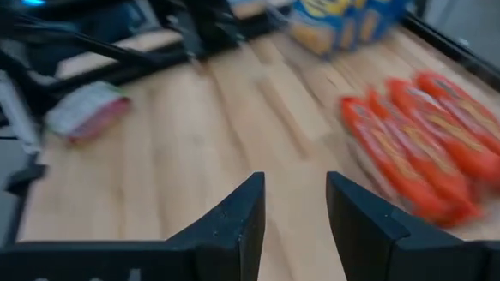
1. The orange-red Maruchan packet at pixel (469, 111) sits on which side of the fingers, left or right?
right
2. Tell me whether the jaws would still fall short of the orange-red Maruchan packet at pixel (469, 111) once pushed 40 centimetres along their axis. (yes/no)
no
